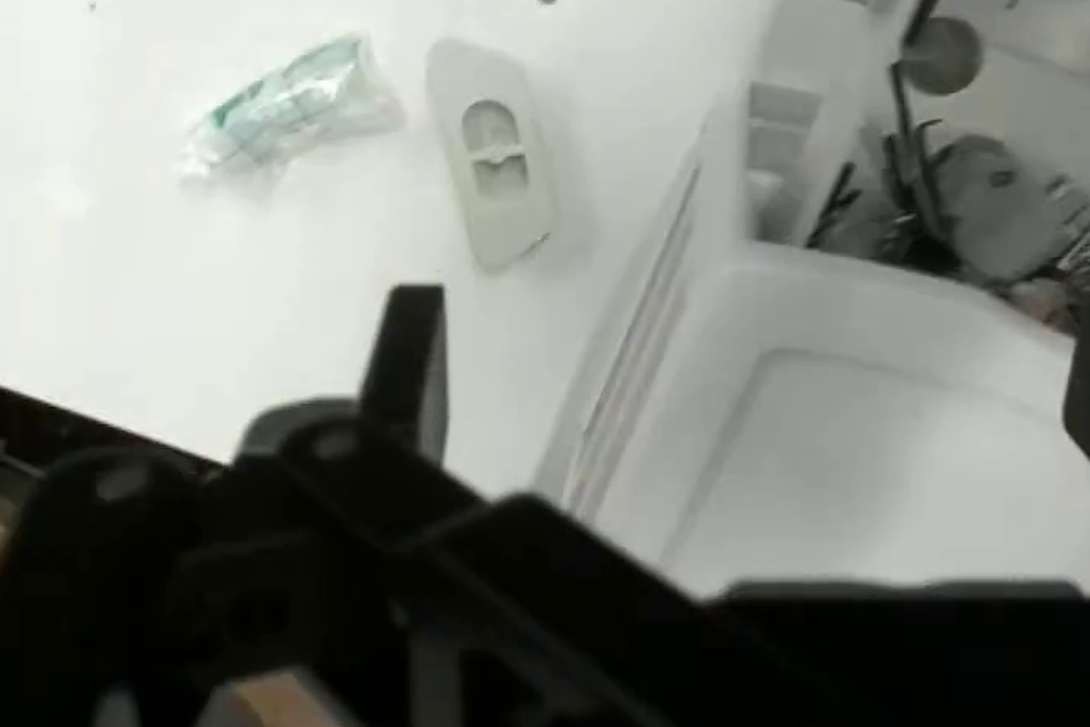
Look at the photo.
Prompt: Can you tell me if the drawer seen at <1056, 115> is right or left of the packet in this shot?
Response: right

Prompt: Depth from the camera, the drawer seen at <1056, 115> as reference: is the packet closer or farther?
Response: farther

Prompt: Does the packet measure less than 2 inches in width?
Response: yep

